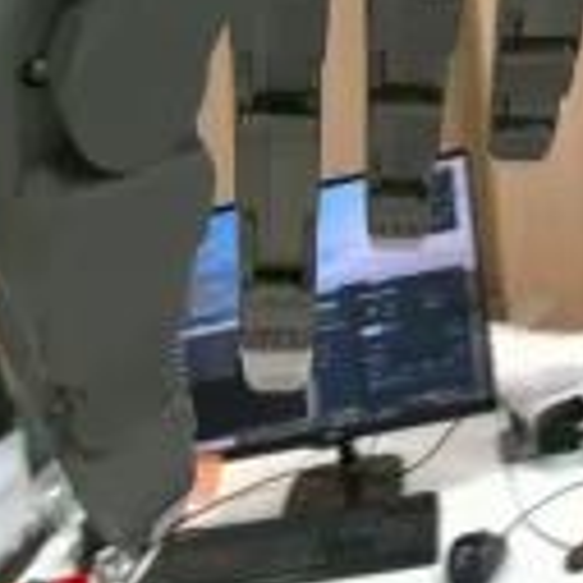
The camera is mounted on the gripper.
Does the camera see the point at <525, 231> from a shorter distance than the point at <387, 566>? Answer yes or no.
No.
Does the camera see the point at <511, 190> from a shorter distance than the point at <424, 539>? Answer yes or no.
No.
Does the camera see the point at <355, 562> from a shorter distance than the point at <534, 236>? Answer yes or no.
Yes.
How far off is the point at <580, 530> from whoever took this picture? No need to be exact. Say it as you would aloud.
Seventy-seven centimetres.
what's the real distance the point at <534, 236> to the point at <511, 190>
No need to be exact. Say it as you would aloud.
Seventeen centimetres.
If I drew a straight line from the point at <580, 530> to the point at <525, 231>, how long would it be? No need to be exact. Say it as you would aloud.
One hundred eighty-six centimetres.
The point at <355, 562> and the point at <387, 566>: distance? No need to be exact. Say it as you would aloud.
Four centimetres.
